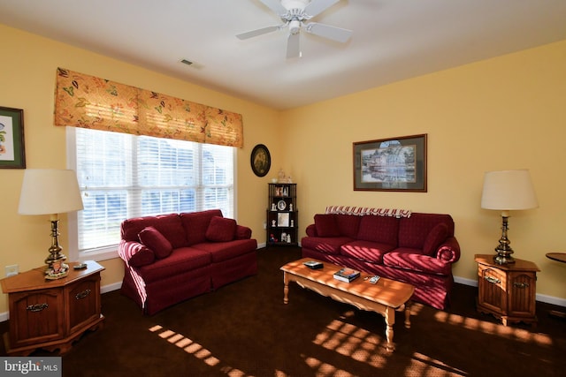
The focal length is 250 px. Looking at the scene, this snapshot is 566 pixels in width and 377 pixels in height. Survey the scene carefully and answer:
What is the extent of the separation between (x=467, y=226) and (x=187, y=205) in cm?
401

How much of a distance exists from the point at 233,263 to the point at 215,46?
8.72ft

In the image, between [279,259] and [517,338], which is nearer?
[517,338]

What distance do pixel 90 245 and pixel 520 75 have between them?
543 centimetres

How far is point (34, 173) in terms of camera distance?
2.06m

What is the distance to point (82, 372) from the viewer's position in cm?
182

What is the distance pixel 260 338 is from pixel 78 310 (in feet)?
5.22

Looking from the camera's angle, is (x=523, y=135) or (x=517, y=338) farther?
(x=523, y=135)

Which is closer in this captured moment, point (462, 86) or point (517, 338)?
point (517, 338)

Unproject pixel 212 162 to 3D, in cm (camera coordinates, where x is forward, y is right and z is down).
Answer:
(437, -121, -44)

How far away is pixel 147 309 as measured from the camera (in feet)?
8.46

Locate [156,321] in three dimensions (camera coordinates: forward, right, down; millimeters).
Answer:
(2492, -1240, 1314)

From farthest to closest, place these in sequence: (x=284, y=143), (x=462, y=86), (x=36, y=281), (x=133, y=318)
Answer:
(x=284, y=143), (x=462, y=86), (x=133, y=318), (x=36, y=281)

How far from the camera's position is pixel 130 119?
10.6ft

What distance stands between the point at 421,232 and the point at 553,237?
1.28 metres

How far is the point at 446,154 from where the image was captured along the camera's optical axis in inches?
137

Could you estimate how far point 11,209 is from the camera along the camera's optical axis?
251 cm

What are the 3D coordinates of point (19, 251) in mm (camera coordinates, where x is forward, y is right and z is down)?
(2545, -2653, 631)

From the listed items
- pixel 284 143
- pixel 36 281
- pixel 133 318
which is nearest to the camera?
pixel 36 281

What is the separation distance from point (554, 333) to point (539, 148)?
6.22 ft

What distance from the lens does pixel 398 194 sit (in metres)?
3.90

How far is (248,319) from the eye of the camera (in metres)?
2.54

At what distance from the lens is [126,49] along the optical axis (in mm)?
2902
